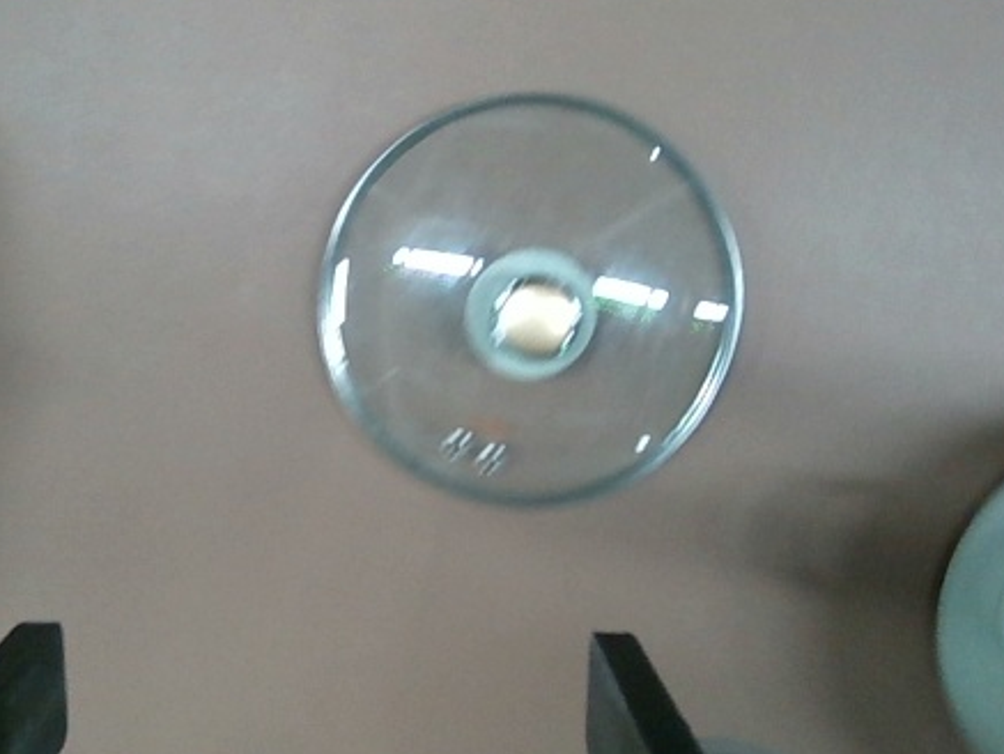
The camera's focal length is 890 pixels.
For the lid at 531,288, the width is twenty-four centimetres.
The depth of the lid at 531,288 is forty-seven centimetres.
